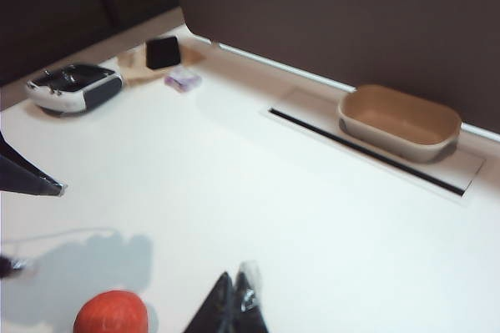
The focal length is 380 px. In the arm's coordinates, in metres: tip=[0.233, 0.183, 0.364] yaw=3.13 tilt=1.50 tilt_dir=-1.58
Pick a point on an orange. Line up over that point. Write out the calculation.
Orange: pixel (110, 314)
Where the gripper would land: below the image
Error right in the image ≈ -0.187 m
Error up in the image ≈ 0.144 m
Image right, in the arm's axes = (cos(yaw), sin(yaw)) = (cos(3.13), sin(3.13)) = (-1.000, 0.012)
Image up, in the arm's axes = (-sin(yaw), cos(yaw)) = (-0.012, -1.000)
Move = error right · image right + error up · image up = -0.187 · (-1.000, 0.012) + 0.144 · (-0.012, -1.000) = (0.185, -0.146) m
New position = tip + move = (0.233, 0.183) + (0.185, -0.146) = (0.418, 0.037) m
Distance to move = √(0.185² + (-0.146)²) = 0.236 m
Lined up before moving (within 0.02 m)? 0.236 ≥ 0.02, so no
